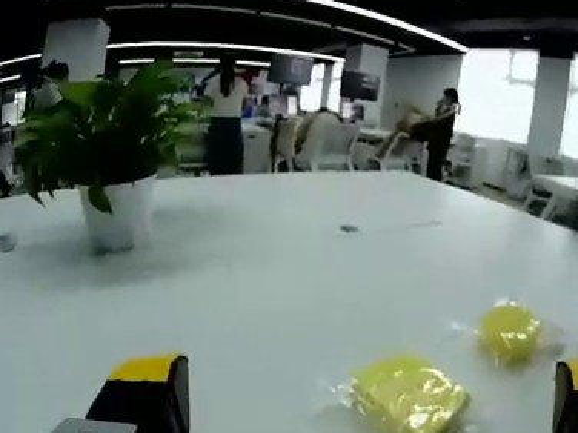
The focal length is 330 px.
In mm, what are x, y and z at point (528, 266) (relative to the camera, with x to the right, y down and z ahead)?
(478, 109, 525)

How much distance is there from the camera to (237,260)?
1.777ft

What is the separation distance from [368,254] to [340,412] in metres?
0.36

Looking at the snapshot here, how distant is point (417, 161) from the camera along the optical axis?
3505 millimetres

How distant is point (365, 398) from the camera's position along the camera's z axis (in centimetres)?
23.7

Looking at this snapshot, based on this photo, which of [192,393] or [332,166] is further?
[332,166]

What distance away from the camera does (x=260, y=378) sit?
303 mm

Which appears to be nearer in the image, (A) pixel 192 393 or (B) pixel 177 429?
(B) pixel 177 429

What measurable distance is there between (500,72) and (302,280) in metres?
5.23

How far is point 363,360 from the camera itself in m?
0.33

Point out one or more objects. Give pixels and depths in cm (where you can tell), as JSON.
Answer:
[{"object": "big white table", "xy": [280, 286], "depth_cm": 47.6}, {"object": "white pot", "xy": [117, 214], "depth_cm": 51.2}, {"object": "squarish block", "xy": [406, 399], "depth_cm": 22.8}, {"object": "thin cord", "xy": [417, 223]}]

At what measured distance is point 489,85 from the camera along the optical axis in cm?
411.6

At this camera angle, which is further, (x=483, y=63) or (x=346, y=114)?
(x=483, y=63)

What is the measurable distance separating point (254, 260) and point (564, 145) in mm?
4650

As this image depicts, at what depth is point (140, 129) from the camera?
49.1cm

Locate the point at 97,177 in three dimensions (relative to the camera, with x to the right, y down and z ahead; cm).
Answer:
(-32.3, -5.9, 46.8)

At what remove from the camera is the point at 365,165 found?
309.1 cm

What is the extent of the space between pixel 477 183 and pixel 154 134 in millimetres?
4712
